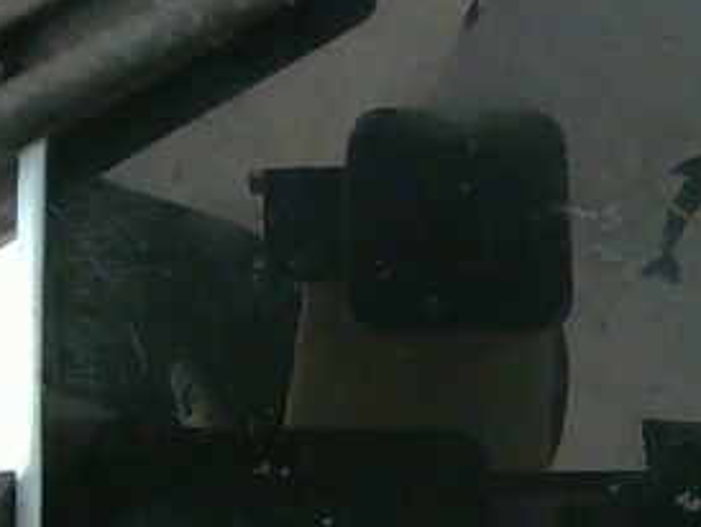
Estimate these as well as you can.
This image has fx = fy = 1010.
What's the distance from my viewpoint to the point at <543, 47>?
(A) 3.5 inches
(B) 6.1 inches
(A) 3.5 inches
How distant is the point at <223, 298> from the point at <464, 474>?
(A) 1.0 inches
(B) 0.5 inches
(A) 1.0 inches
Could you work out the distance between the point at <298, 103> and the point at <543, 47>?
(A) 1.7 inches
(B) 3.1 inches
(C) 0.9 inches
(C) 0.9 inches
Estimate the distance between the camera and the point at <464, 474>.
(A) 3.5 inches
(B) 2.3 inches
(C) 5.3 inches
(A) 3.5 inches
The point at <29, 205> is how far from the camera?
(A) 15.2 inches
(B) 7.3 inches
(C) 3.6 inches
(C) 3.6 inches
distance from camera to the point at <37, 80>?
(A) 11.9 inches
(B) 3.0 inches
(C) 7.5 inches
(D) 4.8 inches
(B) 3.0 inches
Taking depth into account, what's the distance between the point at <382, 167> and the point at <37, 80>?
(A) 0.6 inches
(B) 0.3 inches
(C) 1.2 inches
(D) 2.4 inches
(C) 1.2 inches
